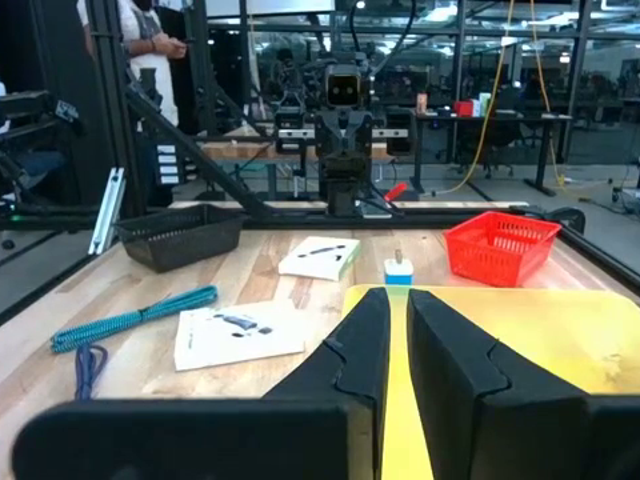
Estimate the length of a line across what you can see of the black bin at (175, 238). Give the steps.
Real span ≈ 15.6 cm
Edge pixels: (127, 250), (241, 222)
Span in the image = √((241 − 127)² + (250 − 222)²) = 117 px
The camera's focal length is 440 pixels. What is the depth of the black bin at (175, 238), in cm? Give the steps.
Depth = focal length × real span ÷ span in the image = 440 × 15.6 ÷ 117 = 58.7 cm
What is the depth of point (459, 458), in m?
0.07
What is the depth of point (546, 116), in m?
4.11
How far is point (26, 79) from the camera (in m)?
2.79
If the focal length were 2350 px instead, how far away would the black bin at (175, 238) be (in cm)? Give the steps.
Depth = focal length × real span ÷ span in the image = 2350 × 15.6 ÷ 117 = 313.3 cm
